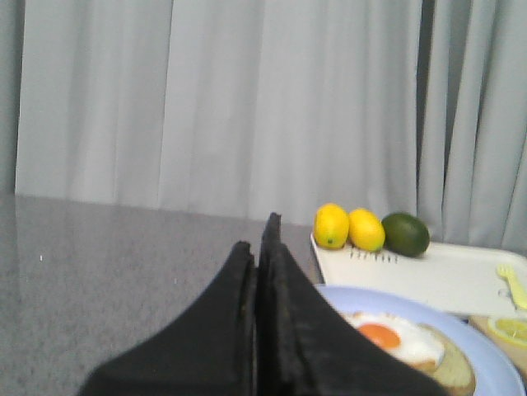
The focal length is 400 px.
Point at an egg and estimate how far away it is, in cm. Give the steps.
Location: (387, 338)
Opposite edges: (355, 313), (442, 360)
Size in the image = √((442 - 355)² + (360 - 313)²) = 99 px
Physical size ≈ 8.8 cm
Distance = focal length × physical size / size in the image = 400 × 8.8 / 99 = 35.6 cm
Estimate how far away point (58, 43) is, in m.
0.759
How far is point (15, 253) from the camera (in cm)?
54.5
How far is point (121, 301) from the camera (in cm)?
44.8
